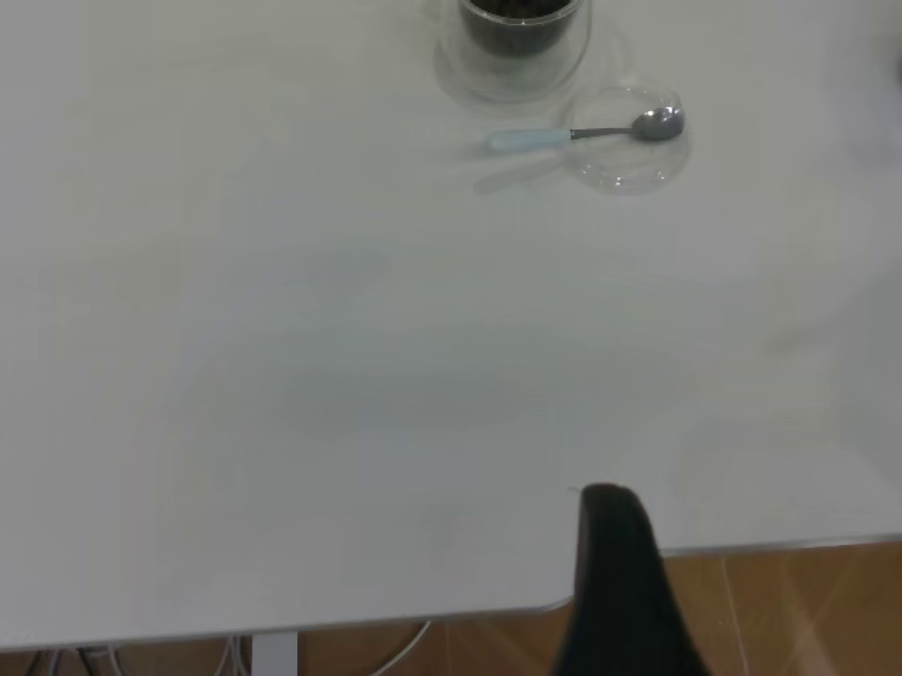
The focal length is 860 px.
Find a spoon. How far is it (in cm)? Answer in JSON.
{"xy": [663, 123], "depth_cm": 58.3}
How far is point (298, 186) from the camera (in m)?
0.562
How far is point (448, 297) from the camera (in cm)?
52.9
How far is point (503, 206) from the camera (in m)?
0.559
